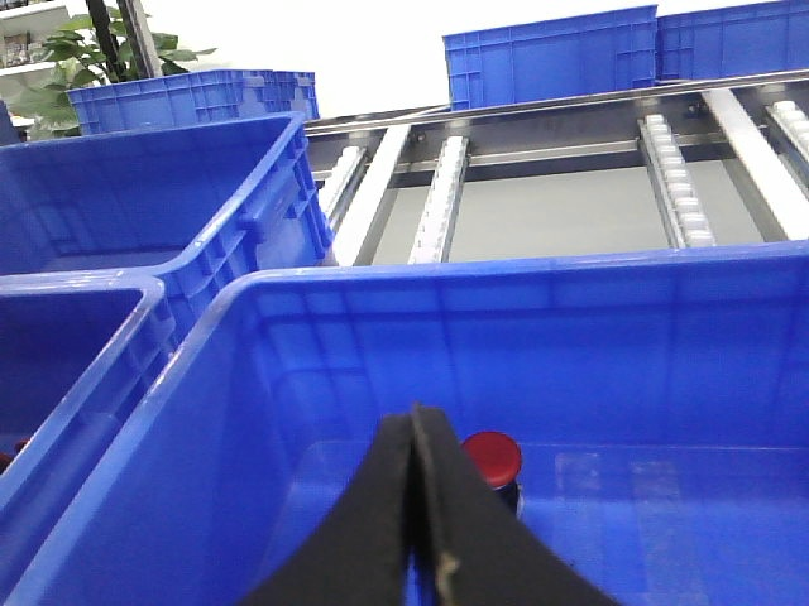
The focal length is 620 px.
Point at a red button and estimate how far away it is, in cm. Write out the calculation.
Location: (496, 453)
Opposite edges: (480, 432), (514, 479)
Size in pixels = √((514 − 480)² + (479 − 432)²) = 58 px
Real size ≈ 3.6 cm
Depth = focal length × real size ÷ size in pixels = 620 × 3.6 ÷ 58 = 38.5 cm
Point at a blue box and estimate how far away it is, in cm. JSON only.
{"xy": [195, 97], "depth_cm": 148.0}
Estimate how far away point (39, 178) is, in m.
0.809
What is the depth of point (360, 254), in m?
0.741
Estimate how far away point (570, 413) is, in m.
0.440
